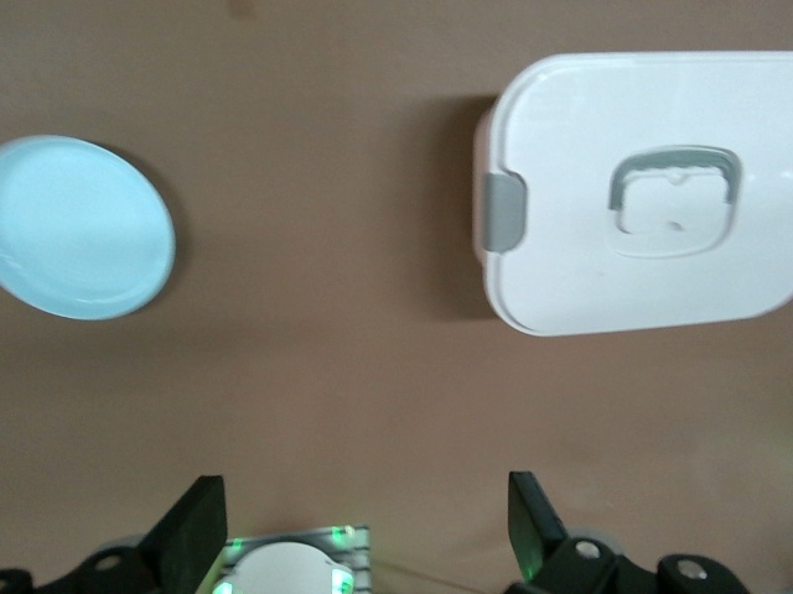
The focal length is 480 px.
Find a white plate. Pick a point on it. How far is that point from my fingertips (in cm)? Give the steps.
Where the fingertips would meet: at (370, 483), depth: about 16.4 cm
White plate: at (87, 228), depth: about 49.6 cm
Forward = object depth - fingertip depth = 49.6 - 16.4 = 33.2 cm
Right of the fingertips: about -31.6 cm
Down from the fingertips: about -13.9 cm
Distance = sqrt(forward^2 + right^2 + down^2) = sqrt(33.2^2 + (-31.6)^2 + (-13.9)^2) = 47.9 cm
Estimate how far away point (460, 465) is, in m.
0.661
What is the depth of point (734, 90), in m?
0.393
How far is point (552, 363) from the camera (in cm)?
62.9
